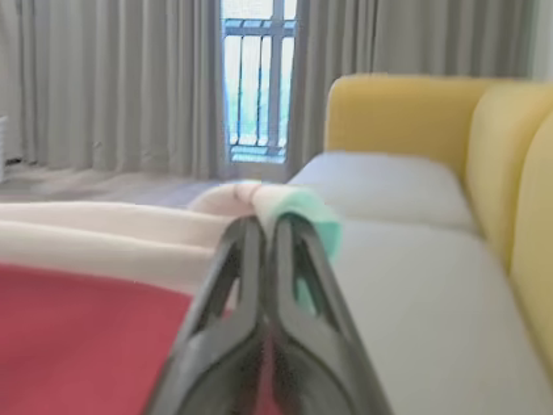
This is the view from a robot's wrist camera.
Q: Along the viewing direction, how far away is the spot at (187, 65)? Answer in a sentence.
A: The spot at (187, 65) is at a depth of 376 centimeters.
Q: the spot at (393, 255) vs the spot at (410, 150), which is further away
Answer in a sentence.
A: In terms of distance to the camera, between the spot at (393, 255) and the spot at (410, 150) the larger belongs to the spot at (410, 150).
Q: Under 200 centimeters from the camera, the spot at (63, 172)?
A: No
